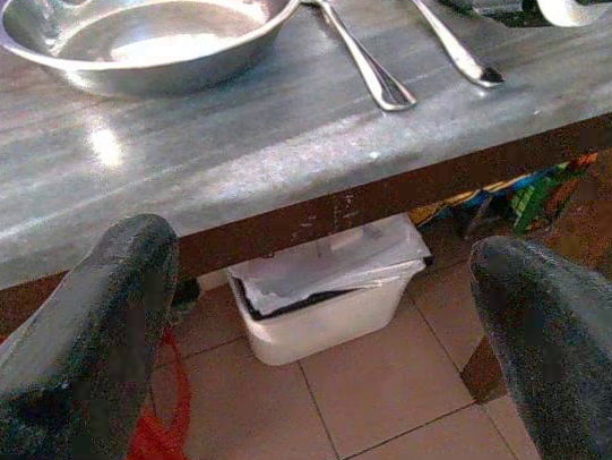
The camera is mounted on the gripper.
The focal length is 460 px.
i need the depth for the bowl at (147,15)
around 0.27 metres

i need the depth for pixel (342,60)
around 0.24 metres

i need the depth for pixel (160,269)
around 0.09 metres

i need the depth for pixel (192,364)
around 0.88 metres

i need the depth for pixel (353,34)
around 0.25 metres

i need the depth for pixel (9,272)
around 0.16 metres

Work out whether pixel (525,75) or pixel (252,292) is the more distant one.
pixel (252,292)

